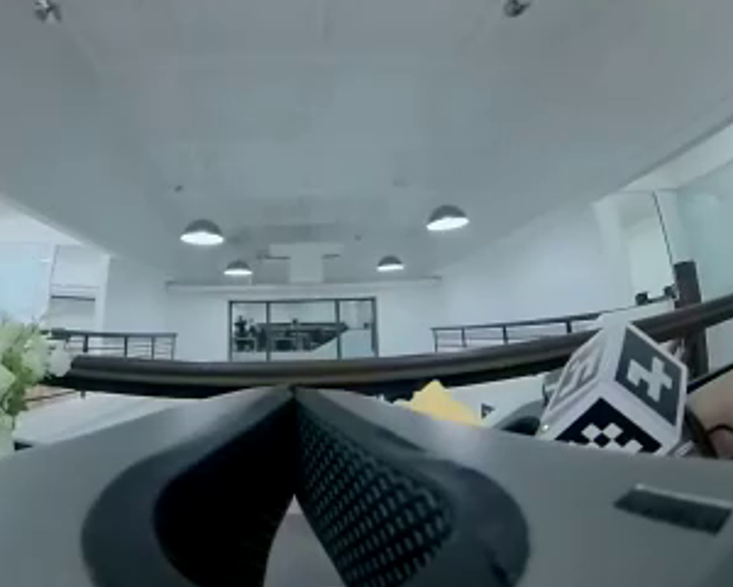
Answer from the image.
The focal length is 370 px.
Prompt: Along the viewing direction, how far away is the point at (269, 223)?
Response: That's 6300 mm.

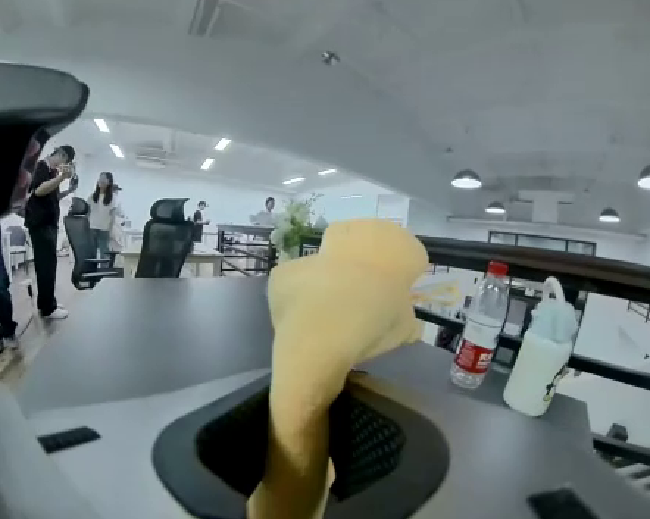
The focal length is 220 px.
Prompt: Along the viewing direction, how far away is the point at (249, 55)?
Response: That's 2134 mm.

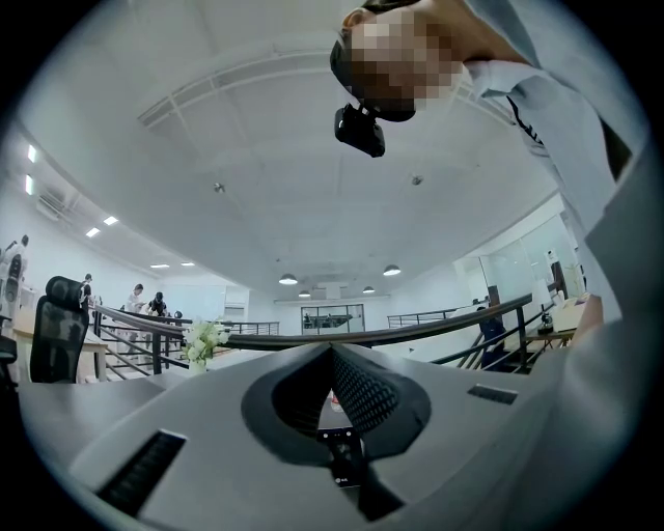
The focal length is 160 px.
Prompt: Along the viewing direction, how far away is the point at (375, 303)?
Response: That's 6726 mm.

